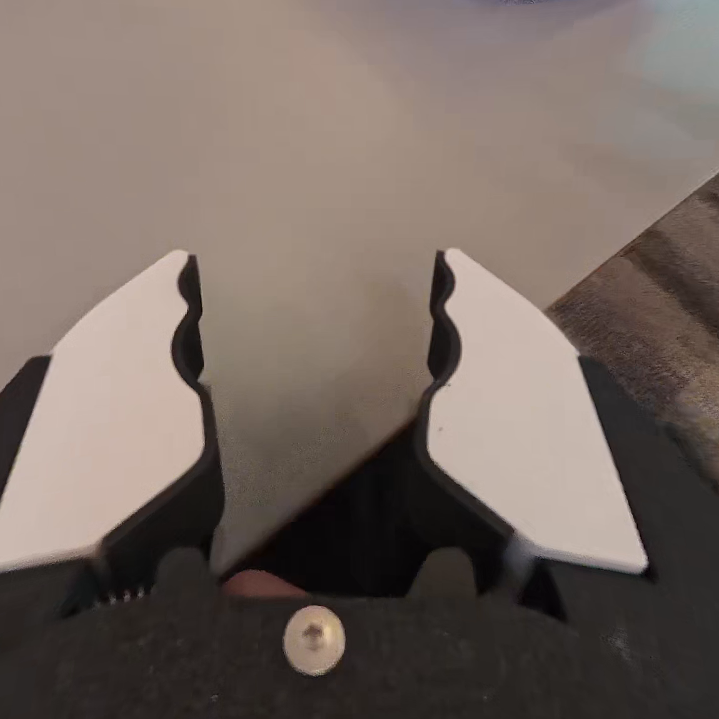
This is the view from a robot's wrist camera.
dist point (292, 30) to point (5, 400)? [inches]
10 in.

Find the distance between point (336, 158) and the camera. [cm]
22 cm.

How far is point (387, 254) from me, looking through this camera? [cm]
20 cm.

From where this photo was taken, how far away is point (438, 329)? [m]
0.10 m.

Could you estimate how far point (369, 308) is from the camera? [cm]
19 cm.

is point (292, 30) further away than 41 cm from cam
Nope.

